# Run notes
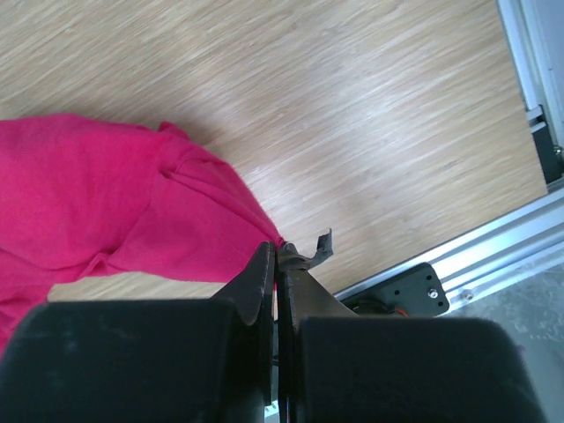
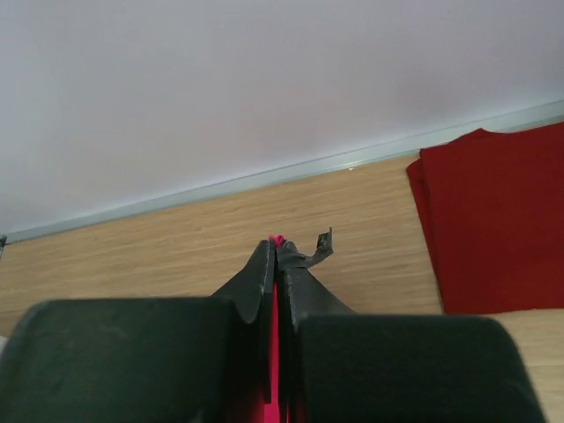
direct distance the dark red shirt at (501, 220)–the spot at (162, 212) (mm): 518
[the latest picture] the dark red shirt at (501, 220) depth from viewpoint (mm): 397
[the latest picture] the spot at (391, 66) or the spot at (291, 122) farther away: spot at (291, 122)
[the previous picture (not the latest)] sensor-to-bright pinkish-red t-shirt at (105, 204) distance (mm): 342
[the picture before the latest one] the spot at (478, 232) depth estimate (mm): 388
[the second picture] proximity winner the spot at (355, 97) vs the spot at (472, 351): spot at (472, 351)
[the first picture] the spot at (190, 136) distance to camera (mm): 349
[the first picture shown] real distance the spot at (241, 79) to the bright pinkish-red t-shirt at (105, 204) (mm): 182
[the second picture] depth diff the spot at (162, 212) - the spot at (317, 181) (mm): 87
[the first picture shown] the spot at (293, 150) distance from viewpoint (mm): 355
